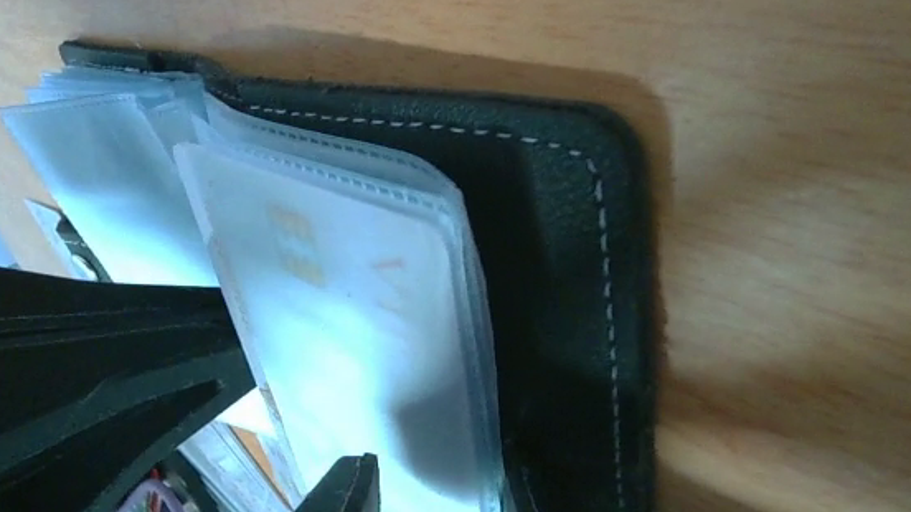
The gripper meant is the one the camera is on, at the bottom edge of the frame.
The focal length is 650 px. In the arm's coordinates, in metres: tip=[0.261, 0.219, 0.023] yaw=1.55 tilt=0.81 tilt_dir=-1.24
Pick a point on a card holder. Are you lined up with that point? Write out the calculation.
Card holder: pixel (548, 174)
Going straight down, the gripper lands at: (447, 483)
Error right in the image: about 0.005 m
Error up in the image: about 0.052 m
Image right, in the arm's axes = (cos(yaw), sin(yaw)) = (cos(1.55), sin(1.55)) = (0.021, 1.000)
Image up, in the arm's axes = (-sin(yaw), cos(yaw)) = (-1.000, 0.021)
Move = error right * image right + error up * image up = 0.005 * (0.021, 1.000) + 0.052 * (-1.000, 0.021) = (-0.052, 0.006) m
Target = tip + move = (0.261, 0.219) + (-0.052, 0.006) = (0.209, 0.225) m
Length of the move = sqrt((-0.052)^2 + 0.006^2) = 0.052 m
Lined up (within 0.02 m)? 0.052 >= 0.02, so no
